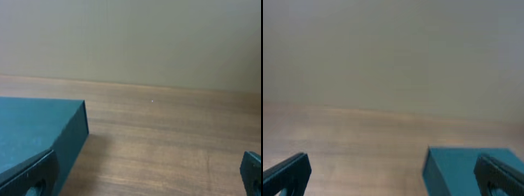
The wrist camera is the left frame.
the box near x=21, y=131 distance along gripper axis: 152 mm.
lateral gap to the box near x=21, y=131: Left: 191 mm.
